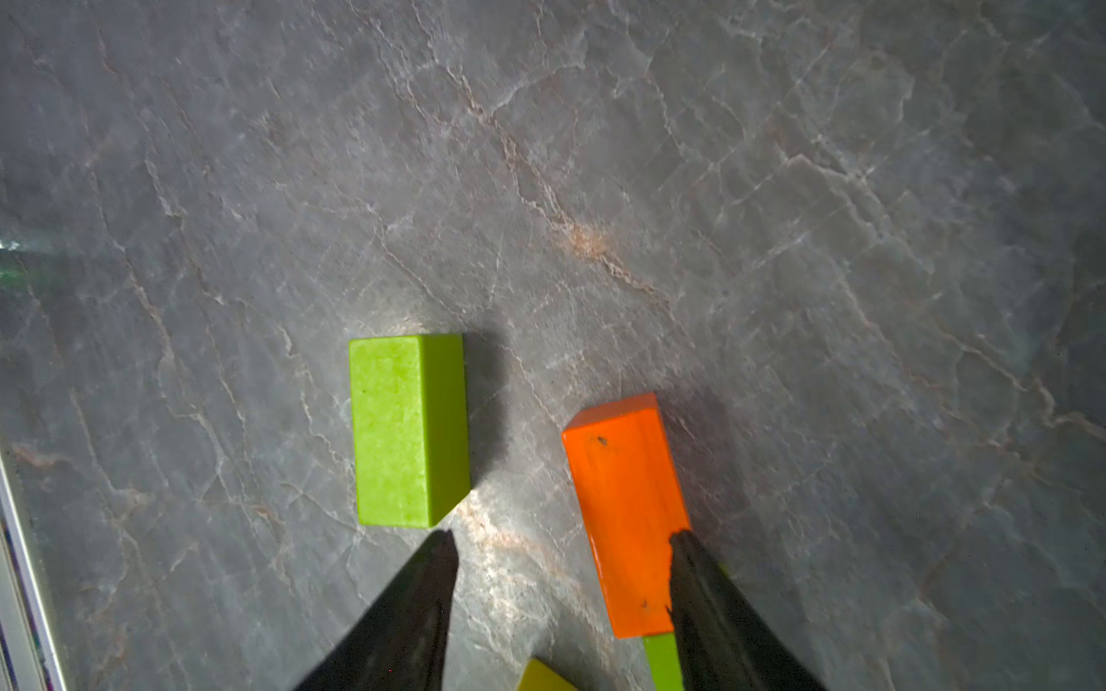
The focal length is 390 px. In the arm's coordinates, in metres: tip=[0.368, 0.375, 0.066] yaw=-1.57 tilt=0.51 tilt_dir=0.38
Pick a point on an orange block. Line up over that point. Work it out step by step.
Orange block: at (616, 444)
Spot straight below the gripper: (571, 516)
Offset right in the picture ≈ 0.013 m
Offset up in the picture ≈ 0.021 m
Picture right, in the arm's axes = (cos(yaw), sin(yaw)) = (cos(-1.57), sin(-1.57)) = (0.001, -1.000)
Picture up, in the arm's axes = (-sin(yaw), cos(yaw)) = (1.000, 0.001)
Move = offset right × picture right + offset up × picture up = 0.013 × (0.001, -1.000) + 0.021 × (1.000, 0.001) = (0.021, -0.013) m
Target = tip + move = (0.368, 0.375) + (0.021, -0.013) = (0.389, 0.362) m
Distance to move = √(0.021² + (-0.013)²) = 0.025 m
Lined up already (within 0.02 m)? 0.025 ≥ 0.02, so no
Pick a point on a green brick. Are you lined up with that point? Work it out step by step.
Green brick: at (409, 370)
Spot straight below the gripper: (571, 516)
Offset right in the picture ≈ -0.054 m
Offset up in the picture ≈ 0.040 m
Picture right, in the arm's axes = (cos(yaw), sin(yaw)) = (cos(-1.57), sin(-1.57)) = (0.001, -1.000)
Picture up, in the arm's axes = (-sin(yaw), cos(yaw)) = (1.000, 0.001)
Move = offset right × picture right + offset up × picture up = -0.054 × (0.001, -1.000) + 0.040 × (1.000, 0.001) = (0.040, 0.054) m
Target = tip + move = (0.368, 0.375) + (0.040, 0.054) = (0.408, 0.429) m
Distance to move = √(0.040² + 0.054²) = 0.067 m
Lined up (within 0.02 m)? 0.067 ≥ 0.02, so no
